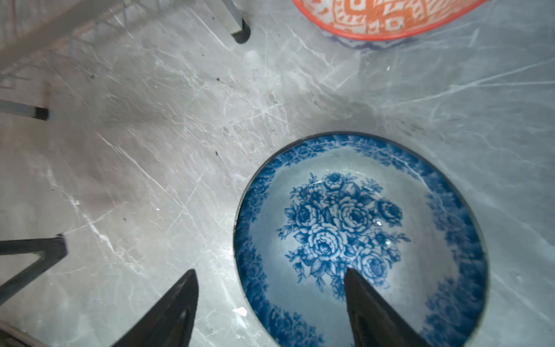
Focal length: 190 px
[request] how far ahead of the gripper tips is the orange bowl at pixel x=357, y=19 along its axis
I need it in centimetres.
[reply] 10.2cm
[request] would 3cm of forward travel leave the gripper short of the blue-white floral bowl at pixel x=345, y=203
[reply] yes
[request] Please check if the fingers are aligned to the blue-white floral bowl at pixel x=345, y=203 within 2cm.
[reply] no
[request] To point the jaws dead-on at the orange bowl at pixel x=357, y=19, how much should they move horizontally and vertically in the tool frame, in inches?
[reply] right by 2.4in / up by 4.5in
